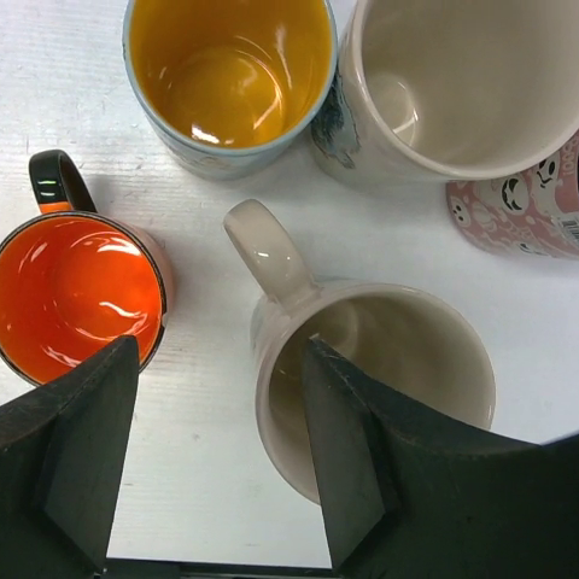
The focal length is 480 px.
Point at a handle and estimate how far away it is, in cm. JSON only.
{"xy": [59, 187], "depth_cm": 22.8}
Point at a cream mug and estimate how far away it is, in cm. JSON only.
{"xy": [296, 304], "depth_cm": 19.2}
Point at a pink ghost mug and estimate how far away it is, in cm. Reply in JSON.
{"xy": [553, 210], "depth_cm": 21.1}
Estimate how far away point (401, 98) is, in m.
0.298
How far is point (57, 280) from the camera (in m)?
0.296
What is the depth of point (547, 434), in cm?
32.9
